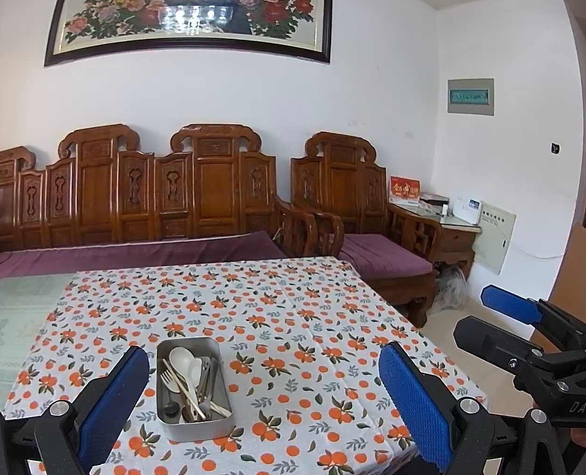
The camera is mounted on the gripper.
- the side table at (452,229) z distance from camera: 1669 mm
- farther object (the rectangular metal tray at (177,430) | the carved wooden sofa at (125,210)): The carved wooden sofa
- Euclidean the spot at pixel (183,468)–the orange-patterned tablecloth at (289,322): 452 mm
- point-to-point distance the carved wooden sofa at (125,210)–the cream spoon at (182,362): 1231 mm
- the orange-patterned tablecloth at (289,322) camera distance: 704 mm
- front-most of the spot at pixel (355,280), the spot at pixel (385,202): The spot at pixel (355,280)
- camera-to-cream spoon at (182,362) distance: 489 mm
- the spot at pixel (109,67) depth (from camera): 1211 mm
